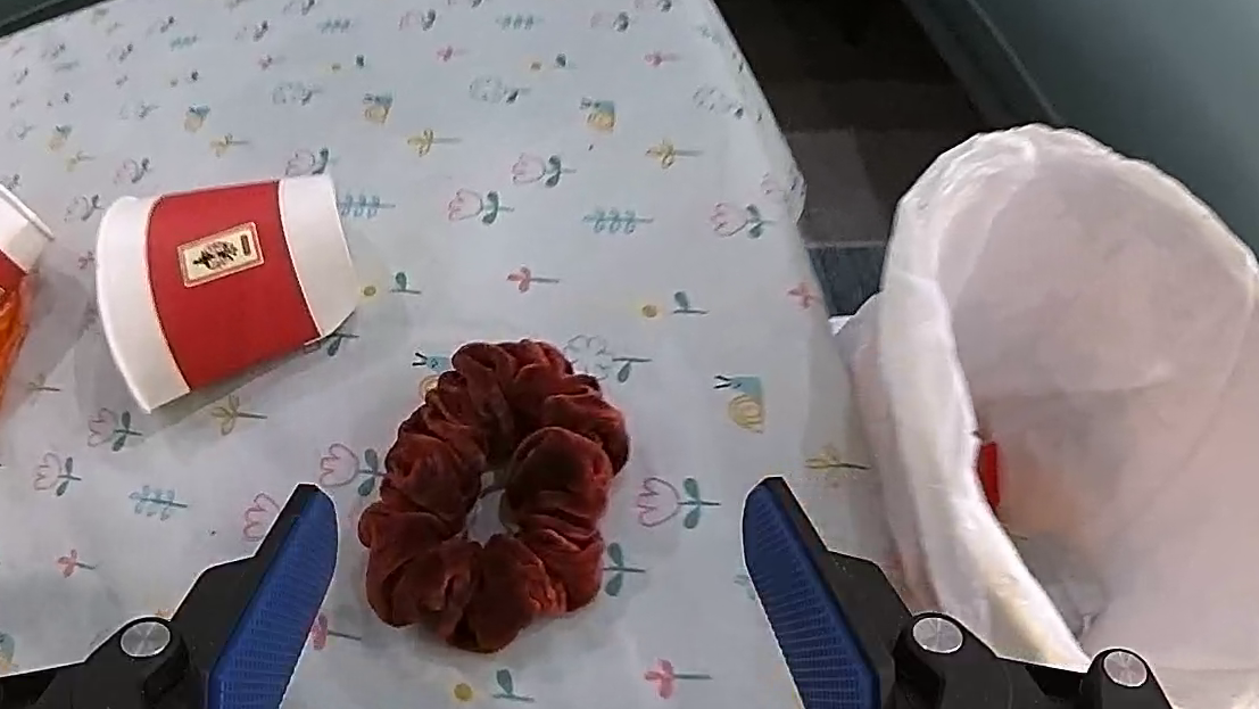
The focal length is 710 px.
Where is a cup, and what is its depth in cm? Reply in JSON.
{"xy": [224, 279], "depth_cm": 20.8}
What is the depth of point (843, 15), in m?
1.021
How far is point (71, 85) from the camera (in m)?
0.341
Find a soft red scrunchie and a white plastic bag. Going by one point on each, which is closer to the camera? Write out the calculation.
Soft red scrunchie: pixel (514, 407), depth: about 19.4 cm
White plastic bag: pixel (1063, 310), depth: about 29.8 cm
Depths: 19.4 < 29.8
Answer: soft red scrunchie
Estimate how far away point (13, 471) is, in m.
0.210
